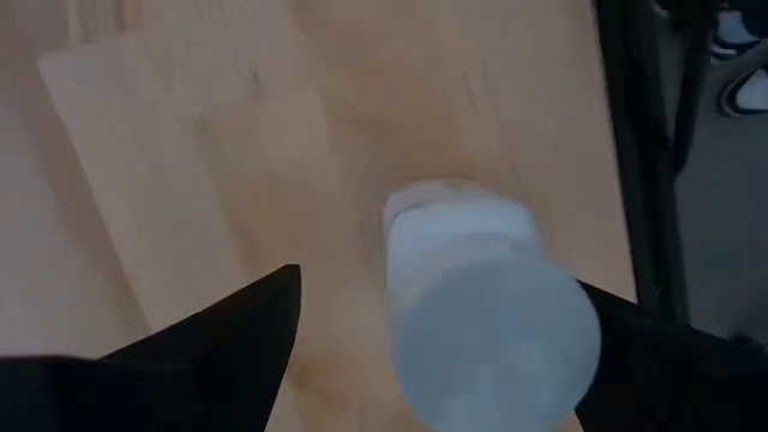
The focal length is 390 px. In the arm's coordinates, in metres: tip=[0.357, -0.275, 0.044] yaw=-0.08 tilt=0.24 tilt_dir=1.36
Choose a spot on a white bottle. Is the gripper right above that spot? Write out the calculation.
White bottle: at (495, 325)
Going straight down, the gripper lands at: (422, 287)
Gap right in the picture ≈ 0.011 m
Gap up in the picture ≈ 0.002 m
Picture right, in the arm's axes = (cos(yaw), sin(yaw)) = (cos(-0.08), sin(-0.08)) = (0.997, -0.080)
Picture up, in the arm's axes = (-sin(yaw), cos(yaw)) = (0.080, 0.997)
Move = gap right × picture right + gap up × picture up = 0.011 × (0.997, -0.080) + 0.002 × (0.080, 0.997) = (0.011, 0.001) m
Goal = tip + move = (0.357, -0.275) + (0.011, 0.001) = (0.368, -0.274) m
Distance to move = √(0.011² + 0.001²) = 0.011 m
Lined up (within 0.02 m)? 0.011 < 0.02, so yes
